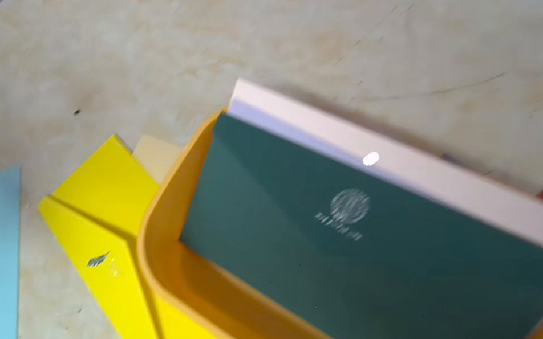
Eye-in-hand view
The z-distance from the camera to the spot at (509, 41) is 0.411m.
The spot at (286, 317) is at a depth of 0.305m.
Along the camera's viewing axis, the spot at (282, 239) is 0.295m out.
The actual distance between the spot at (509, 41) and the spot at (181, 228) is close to 0.314m.
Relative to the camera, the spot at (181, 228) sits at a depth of 0.319m.
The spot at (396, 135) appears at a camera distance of 0.377m.
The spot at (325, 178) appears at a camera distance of 0.283m.
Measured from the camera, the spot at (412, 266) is 0.271m away.
